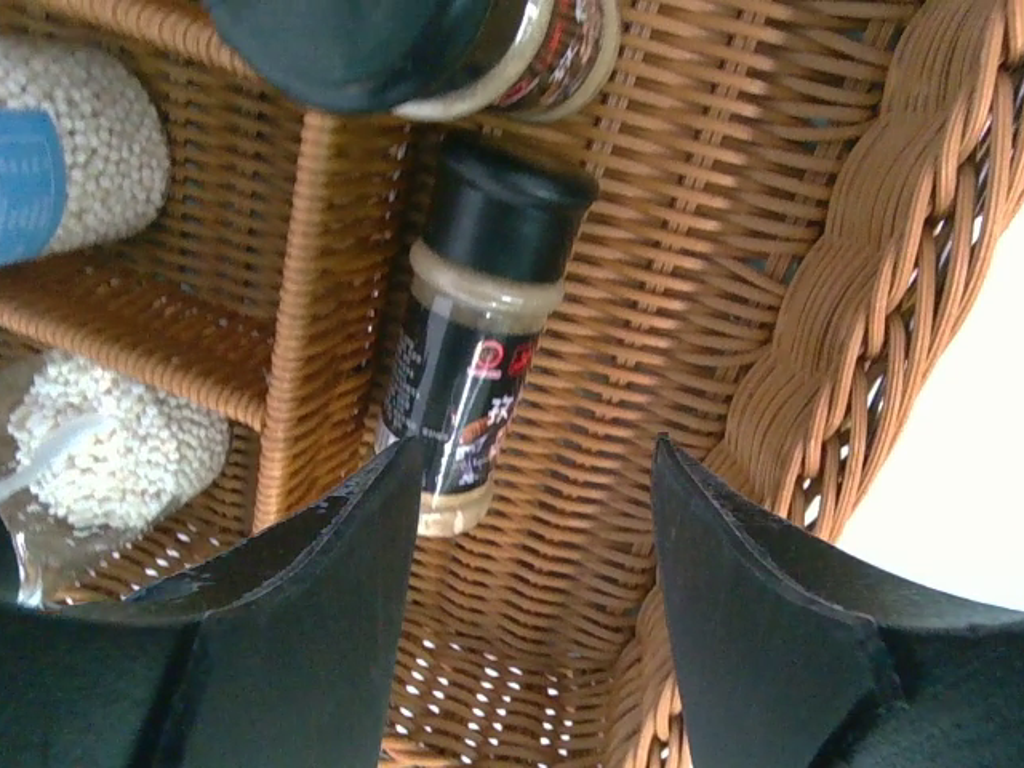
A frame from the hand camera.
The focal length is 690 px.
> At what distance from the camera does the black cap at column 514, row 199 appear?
15.2 cm
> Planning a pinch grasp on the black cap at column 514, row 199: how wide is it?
3.4 cm
